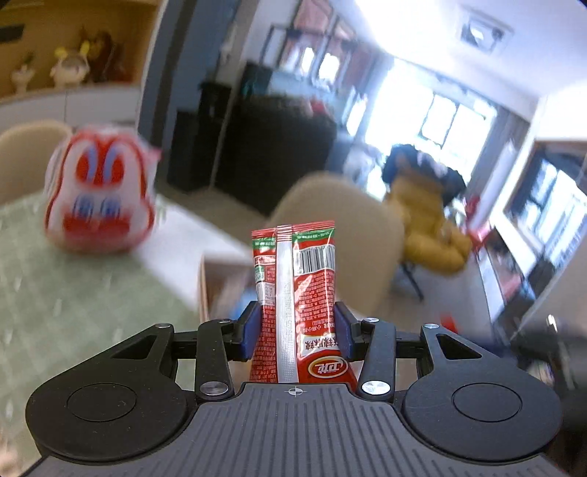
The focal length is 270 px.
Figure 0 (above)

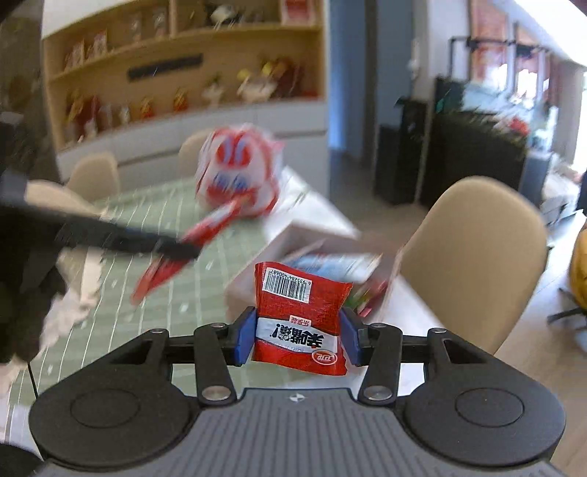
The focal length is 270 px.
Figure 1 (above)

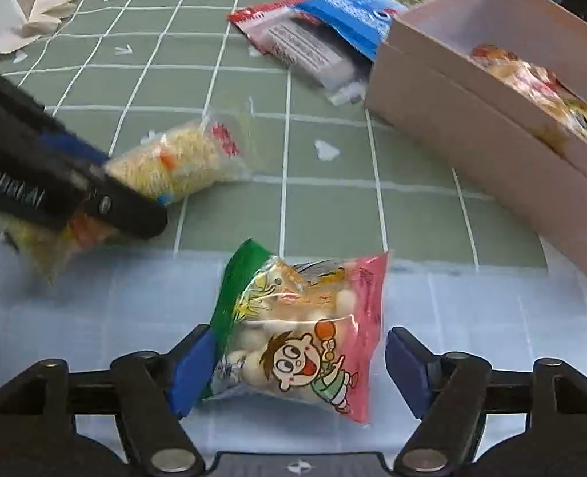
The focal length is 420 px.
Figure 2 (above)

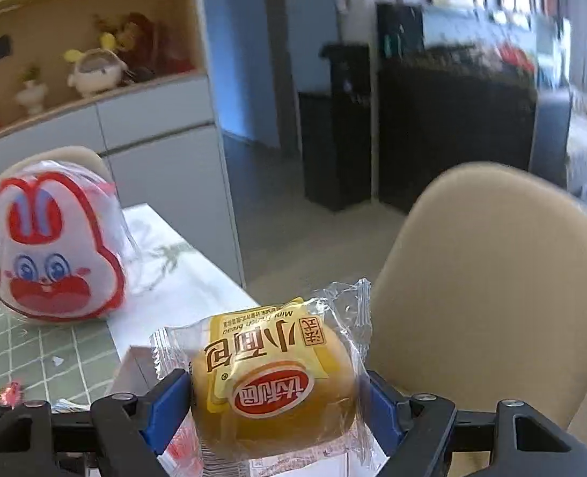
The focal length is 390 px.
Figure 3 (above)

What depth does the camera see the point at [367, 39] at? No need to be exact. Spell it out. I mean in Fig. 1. Eight feet.
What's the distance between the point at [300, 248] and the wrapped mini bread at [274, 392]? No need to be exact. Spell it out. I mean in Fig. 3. Seven feet.
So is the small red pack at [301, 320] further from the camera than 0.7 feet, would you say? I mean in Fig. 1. No.
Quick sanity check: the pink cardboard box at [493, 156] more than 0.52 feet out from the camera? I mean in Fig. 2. Yes.
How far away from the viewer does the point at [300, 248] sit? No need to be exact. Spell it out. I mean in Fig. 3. Seven feet.
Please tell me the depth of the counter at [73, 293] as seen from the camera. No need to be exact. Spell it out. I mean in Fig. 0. One foot.
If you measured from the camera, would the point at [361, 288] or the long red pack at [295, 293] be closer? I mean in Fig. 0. The long red pack at [295, 293].
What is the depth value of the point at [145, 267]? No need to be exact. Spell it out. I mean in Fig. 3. Two feet.
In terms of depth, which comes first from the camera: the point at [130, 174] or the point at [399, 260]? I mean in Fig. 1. The point at [399, 260].
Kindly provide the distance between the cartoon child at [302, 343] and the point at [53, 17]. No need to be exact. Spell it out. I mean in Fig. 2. One foot.
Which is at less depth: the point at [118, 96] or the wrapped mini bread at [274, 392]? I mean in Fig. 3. The wrapped mini bread at [274, 392].
